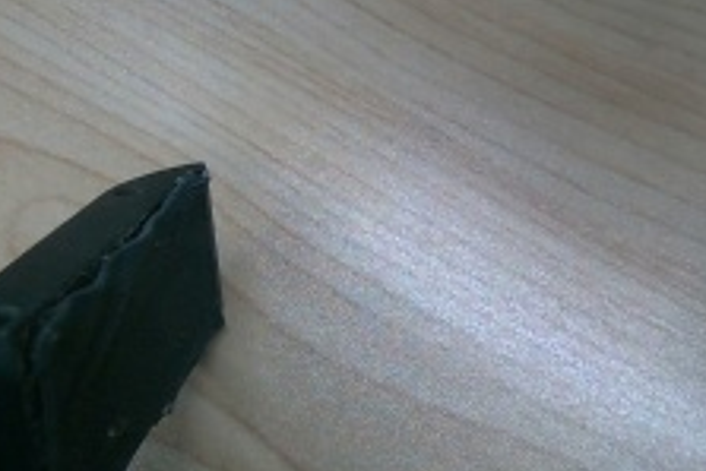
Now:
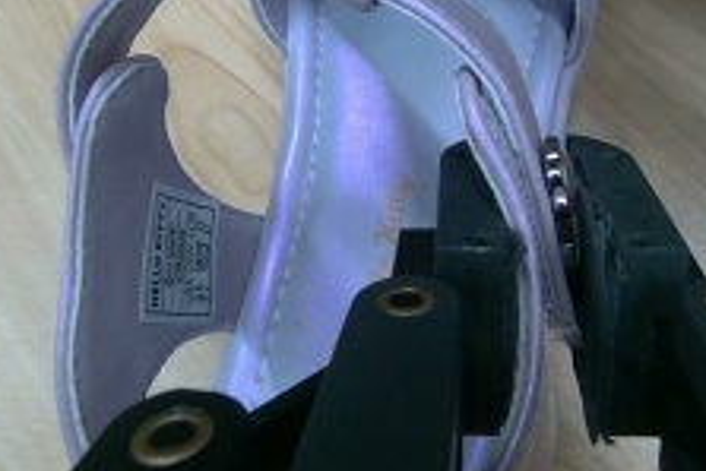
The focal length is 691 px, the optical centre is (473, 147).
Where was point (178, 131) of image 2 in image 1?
out of view
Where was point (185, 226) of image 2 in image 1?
out of view
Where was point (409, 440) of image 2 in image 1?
on the gripper
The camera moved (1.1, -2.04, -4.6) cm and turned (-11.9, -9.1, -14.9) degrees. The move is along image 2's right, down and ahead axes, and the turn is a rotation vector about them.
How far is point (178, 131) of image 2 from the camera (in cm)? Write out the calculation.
Match in image 1: out of view, so can't triangulate
Estimated depth ≈ 15.7 cm
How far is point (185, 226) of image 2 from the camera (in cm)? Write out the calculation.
Match in image 1: out of view, so can't triangulate
Estimated depth ≈ 10.3 cm
